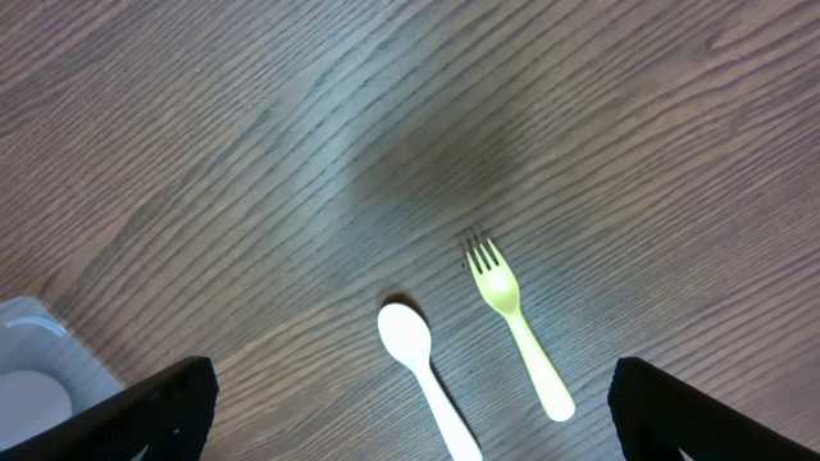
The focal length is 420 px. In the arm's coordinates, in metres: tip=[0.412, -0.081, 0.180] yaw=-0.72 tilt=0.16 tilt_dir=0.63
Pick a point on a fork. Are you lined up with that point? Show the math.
Fork: at (496, 282)
Where the gripper would land: (398, 205)
Offset right in the image ≈ 0.066 m
Offset up in the image ≈ -0.051 m
Image right, in the arm's axes = (cos(yaw), sin(yaw)) = (cos(-0.72), sin(-0.72)) = (0.752, -0.659)
Image up, in the arm's axes = (-sin(yaw), cos(yaw)) = (0.659, 0.752)
Move = offset right · image right + offset up · image up = 0.066 · (0.752, -0.659) + (-0.051) · (0.659, 0.752) = (0.016, -0.082) m
Goal = tip + move = (0.412, -0.081) + (0.016, -0.082) = (0.428, -0.163) m
Length of the move = √(0.016² + (-0.082)²) = 0.084 m
Lined up (within 0.02 m)? 0.084 ≥ 0.02, so no
